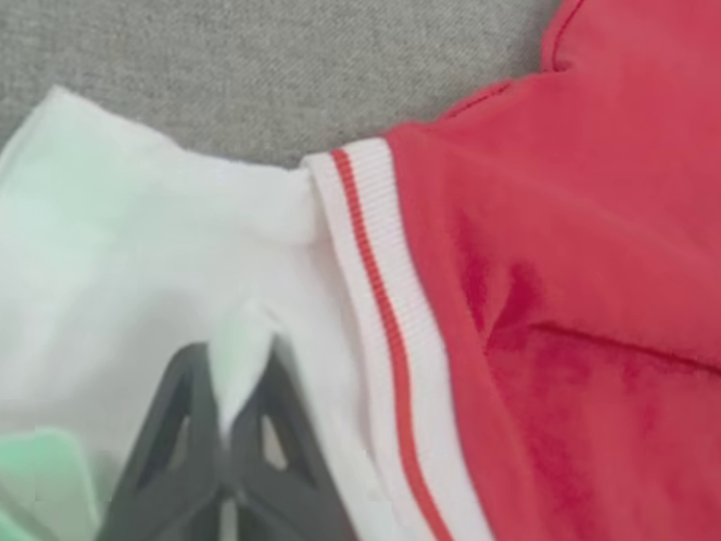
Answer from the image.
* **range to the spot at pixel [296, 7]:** 5.7 inches.
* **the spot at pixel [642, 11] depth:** 8.0 inches.
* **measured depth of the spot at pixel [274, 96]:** 5.4 inches.
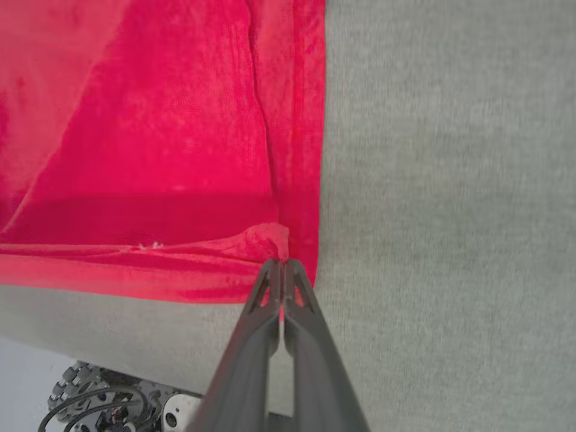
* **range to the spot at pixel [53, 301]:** 9.4 inches.
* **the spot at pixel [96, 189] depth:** 7.3 inches.
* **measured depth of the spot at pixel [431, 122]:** 6.0 inches.
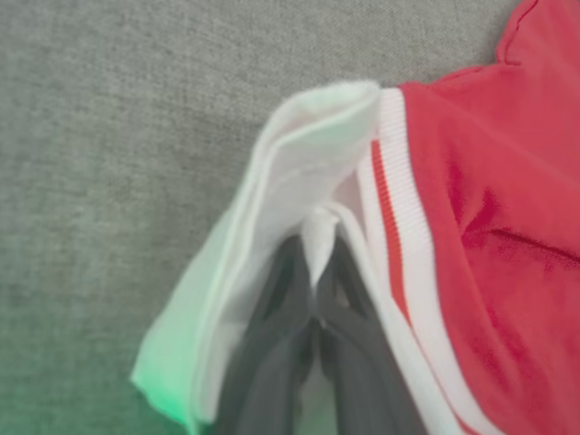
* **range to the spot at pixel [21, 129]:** 3.0 inches.
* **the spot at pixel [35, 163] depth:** 3.0 inches.
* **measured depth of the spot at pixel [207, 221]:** 3.4 inches.
